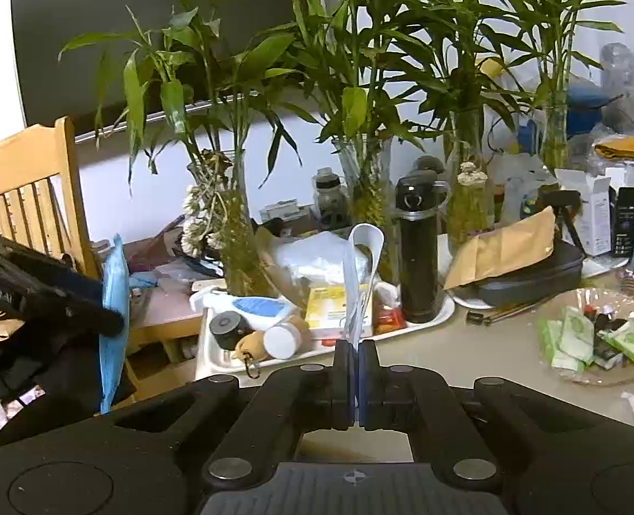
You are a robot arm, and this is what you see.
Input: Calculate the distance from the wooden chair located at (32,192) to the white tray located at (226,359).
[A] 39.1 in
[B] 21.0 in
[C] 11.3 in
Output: [B]
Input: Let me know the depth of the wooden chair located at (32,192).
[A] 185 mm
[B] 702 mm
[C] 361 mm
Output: [B]
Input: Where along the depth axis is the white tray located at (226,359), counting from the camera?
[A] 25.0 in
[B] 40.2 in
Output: [A]
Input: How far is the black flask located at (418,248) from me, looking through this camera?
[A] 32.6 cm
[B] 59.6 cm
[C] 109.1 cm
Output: [B]
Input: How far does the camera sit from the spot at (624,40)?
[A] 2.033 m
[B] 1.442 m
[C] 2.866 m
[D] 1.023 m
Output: [D]
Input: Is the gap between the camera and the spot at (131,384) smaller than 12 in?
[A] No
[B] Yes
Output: [A]
